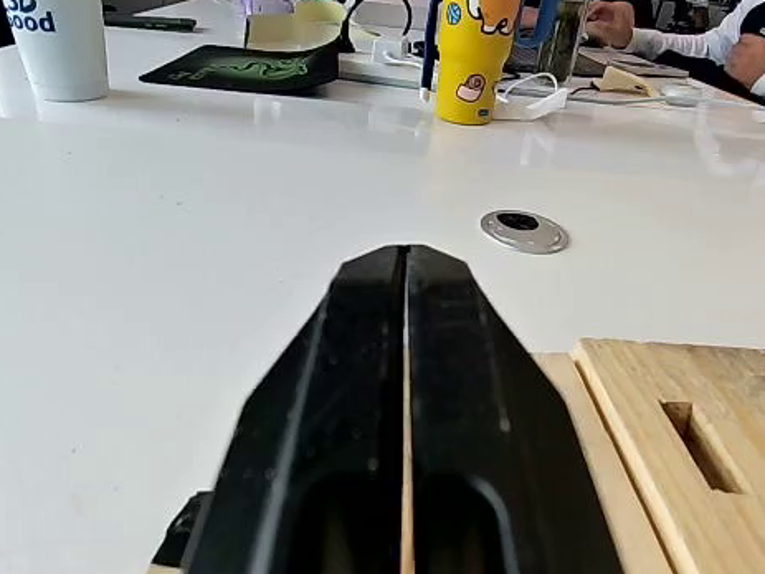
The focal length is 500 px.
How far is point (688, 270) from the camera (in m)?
0.32
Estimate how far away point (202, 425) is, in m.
0.18
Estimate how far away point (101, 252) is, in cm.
26.7
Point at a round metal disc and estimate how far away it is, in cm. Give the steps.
Location: (529, 232)
Opposite edges: (480, 222), (569, 241)
Apparent size = sqrt((569 - 480)^2 + (241 - 222)^2) = 91 px
Actual size ≈ 5.9 cm
Distance from the camera = focal length * actual size / apparent size = 500 * 5.9 / 91 = 32.4 cm
